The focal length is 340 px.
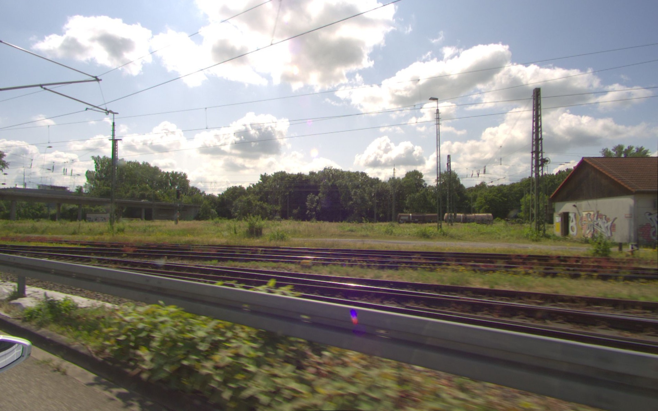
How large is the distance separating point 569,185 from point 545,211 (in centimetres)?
394

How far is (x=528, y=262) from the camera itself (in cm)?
1328

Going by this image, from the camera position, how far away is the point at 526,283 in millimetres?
8939

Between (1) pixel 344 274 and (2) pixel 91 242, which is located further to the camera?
(2) pixel 91 242

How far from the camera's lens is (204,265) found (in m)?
11.4

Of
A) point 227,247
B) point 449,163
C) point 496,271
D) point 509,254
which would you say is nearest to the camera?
point 496,271

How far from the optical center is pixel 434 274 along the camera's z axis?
10.2m

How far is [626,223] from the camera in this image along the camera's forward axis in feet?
75.0

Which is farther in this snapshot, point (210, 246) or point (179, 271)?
point (210, 246)

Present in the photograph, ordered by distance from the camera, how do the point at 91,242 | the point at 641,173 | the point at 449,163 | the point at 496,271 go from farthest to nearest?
the point at 449,163 → the point at 641,173 → the point at 91,242 → the point at 496,271

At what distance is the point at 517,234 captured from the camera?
2889 cm

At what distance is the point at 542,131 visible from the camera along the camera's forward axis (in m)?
28.1

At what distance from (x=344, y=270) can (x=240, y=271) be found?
3253mm

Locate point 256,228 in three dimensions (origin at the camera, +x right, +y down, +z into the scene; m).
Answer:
(-5.62, 1.26, 25.77)

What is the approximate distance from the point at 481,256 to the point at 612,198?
48.9 ft

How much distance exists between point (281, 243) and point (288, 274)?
11.4 meters

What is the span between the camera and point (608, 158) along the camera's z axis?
2655 centimetres

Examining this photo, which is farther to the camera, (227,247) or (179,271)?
(227,247)

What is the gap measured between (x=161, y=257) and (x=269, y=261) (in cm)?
503

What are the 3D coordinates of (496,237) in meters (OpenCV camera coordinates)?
(14.56, 2.16, 29.35)

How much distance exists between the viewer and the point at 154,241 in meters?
23.4

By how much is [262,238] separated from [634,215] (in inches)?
988

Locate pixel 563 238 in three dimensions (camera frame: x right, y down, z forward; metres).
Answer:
(18.83, 2.09, 27.10)
